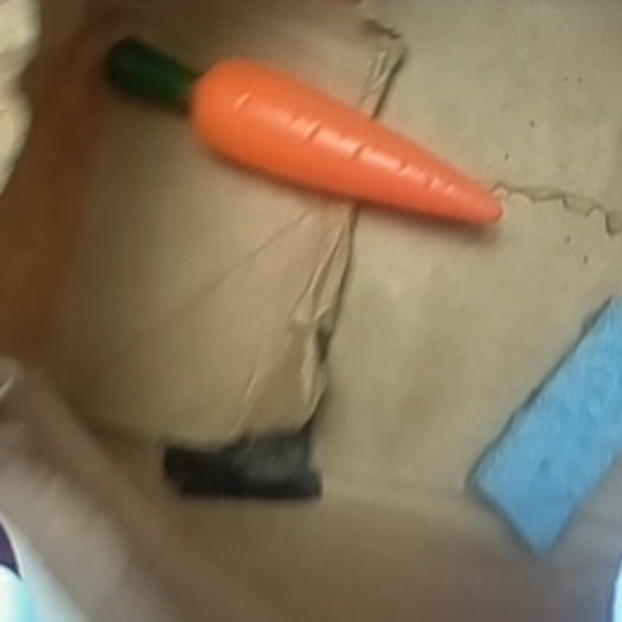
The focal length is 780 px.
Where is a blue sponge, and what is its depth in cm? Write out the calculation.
Pixel: (561, 443)
Endpoints: (537, 393), (617, 456)
Span in the image = sqrt((617 - 537)^2 + (456 - 393)^2) = 102 px
Physical span ≈ 2.6 cm
Depth = focal length * physical span / span in the image = 780 * 2.6 / 102 = 19.9 cm
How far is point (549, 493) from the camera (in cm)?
20.6
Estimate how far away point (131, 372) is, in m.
0.249
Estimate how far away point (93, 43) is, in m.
0.248
